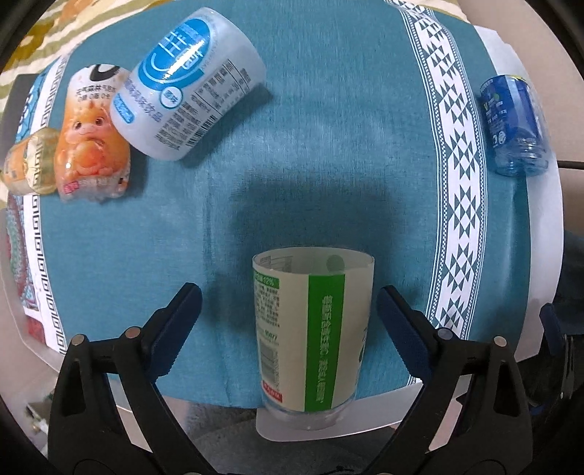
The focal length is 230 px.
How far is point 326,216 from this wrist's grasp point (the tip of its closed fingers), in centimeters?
4.7

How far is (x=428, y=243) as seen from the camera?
0.485 ft

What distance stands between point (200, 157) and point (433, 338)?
0.158 metres

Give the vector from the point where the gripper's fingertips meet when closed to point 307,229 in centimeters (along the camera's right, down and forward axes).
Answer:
(1.1, -3.1, 1.1)

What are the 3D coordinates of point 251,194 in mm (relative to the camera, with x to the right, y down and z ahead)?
(-24, -18, 138)

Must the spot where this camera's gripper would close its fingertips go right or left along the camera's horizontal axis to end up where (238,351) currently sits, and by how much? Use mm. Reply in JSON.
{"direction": "left", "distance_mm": 39}

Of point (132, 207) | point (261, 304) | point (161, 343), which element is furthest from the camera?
point (132, 207)

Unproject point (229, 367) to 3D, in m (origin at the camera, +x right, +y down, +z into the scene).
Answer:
(-0.048, 0.112, 0.146)

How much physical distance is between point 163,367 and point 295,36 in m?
0.220

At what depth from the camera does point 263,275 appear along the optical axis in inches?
3.65

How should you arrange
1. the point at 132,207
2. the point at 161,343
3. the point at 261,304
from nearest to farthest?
the point at 161,343
the point at 261,304
the point at 132,207

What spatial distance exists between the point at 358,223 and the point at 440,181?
0.079 m

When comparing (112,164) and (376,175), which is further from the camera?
(376,175)

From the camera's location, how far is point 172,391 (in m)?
0.146

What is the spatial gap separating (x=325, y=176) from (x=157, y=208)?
11.5cm

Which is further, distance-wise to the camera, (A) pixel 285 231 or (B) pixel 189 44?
(A) pixel 285 231

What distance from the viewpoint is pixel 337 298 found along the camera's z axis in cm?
8.4

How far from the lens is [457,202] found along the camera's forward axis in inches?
5.79

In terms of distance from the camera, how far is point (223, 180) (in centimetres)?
13.6

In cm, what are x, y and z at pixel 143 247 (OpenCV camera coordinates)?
(-10.6, 1.7, 13.7)

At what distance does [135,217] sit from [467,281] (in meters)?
0.280

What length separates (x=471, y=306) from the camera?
157mm

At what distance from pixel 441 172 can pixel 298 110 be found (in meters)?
0.119

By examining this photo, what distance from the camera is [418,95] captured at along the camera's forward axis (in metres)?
0.138

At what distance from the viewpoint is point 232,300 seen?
0.143 m

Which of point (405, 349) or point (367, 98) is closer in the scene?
point (405, 349)

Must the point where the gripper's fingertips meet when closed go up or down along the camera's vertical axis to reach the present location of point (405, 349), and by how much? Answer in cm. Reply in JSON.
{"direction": "down", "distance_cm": 2.0}
